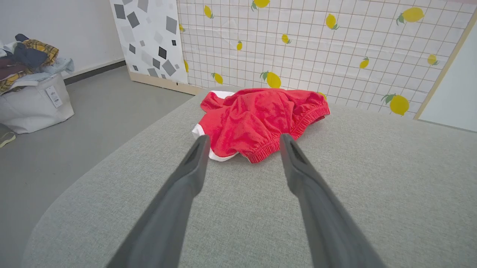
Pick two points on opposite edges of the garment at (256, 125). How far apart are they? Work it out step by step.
Actual size ≈ 17.8 cm
Opposite edges: (195, 125), (307, 125)
Size in pixels = 307 - 195 = 112 px
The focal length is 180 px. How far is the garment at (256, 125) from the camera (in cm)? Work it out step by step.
Distance = focal length × actual size / size in pixels = 180 × 17.8 / 112 = 28.6 cm
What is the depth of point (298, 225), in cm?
19.9
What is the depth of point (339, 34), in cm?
76.0
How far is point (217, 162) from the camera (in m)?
0.273
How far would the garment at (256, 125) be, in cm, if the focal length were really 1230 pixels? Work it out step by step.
Distance = focal length × actual size / size in pixels = 1230 × 17.8 / 112 = 195.5 cm
